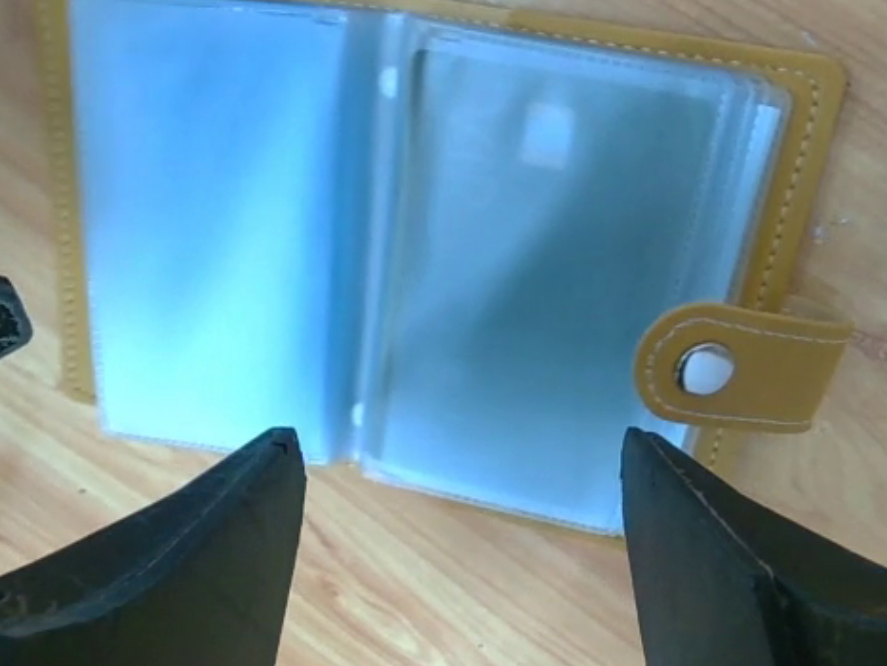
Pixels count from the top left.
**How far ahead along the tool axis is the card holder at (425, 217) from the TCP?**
4.0 centimeters

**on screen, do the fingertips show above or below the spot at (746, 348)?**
Below

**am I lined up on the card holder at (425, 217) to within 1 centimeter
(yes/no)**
No

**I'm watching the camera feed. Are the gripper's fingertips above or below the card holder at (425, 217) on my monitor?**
Below

